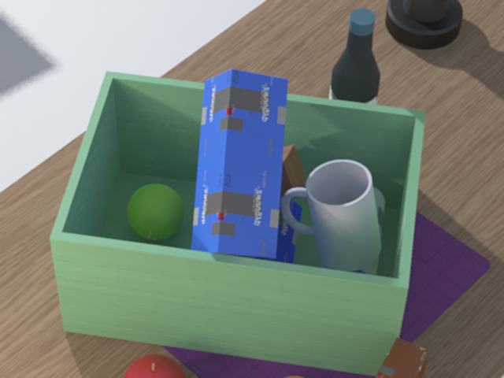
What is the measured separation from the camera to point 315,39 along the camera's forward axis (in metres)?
1.833

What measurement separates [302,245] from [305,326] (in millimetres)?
188

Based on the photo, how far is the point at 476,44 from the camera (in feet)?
6.015

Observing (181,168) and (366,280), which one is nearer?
(366,280)

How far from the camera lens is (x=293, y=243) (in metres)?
1.518

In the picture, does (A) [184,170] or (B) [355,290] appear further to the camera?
(A) [184,170]

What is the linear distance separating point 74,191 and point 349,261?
317 mm

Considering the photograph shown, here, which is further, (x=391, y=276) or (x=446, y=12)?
(x=446, y=12)

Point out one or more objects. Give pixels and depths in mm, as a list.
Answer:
- mug [339, 224]: 1412 mm

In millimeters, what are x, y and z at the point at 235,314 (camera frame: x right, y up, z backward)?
(-19, -138, -1413)

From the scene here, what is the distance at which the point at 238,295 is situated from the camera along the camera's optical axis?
4.548ft

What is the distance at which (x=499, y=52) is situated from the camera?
182.4 centimetres

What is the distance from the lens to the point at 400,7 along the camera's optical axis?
1.829m

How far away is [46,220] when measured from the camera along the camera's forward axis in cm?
160.3

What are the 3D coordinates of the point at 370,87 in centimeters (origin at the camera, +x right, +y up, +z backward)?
(14.4, 12.3, -156.8)

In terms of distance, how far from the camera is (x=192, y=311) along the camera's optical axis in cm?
142.2

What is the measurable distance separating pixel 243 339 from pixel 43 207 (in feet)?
1.106

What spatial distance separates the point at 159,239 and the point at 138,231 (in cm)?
2.8
